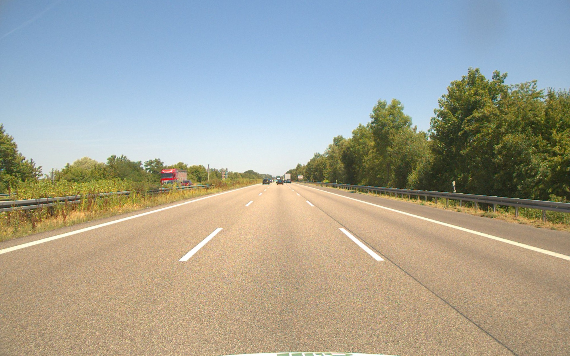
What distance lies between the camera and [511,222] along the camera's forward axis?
17.1 m

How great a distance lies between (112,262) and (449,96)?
33.7 m

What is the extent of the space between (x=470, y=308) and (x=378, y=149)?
4944 centimetres

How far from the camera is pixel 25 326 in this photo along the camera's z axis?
4918 millimetres

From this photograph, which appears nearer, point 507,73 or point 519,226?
point 519,226

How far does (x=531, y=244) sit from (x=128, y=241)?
9621 mm

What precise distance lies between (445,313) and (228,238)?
25.0 ft

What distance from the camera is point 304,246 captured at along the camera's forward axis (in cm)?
1068

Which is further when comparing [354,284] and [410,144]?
[410,144]

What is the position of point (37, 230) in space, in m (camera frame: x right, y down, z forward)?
(-7.21, 1.52, 13.70)

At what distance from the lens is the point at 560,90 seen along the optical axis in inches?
1042

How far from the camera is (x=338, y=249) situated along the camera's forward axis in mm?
10230

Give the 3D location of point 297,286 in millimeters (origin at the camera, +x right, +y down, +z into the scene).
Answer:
(113, 1500, 6790)

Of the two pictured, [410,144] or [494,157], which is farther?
[410,144]

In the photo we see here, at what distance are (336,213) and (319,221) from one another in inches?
157

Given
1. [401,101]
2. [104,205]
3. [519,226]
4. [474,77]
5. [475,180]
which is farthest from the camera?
[401,101]

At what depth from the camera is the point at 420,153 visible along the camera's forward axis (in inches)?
1648

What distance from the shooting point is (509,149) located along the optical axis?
24.4 meters

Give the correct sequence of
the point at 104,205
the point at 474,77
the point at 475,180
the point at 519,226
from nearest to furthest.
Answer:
the point at 519,226
the point at 104,205
the point at 475,180
the point at 474,77

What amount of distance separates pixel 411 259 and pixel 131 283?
5.08 metres

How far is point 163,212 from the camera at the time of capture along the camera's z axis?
2164 cm

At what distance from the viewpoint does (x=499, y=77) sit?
35.2 m

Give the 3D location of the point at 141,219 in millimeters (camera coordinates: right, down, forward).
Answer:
(-5479, 1562, 17678)
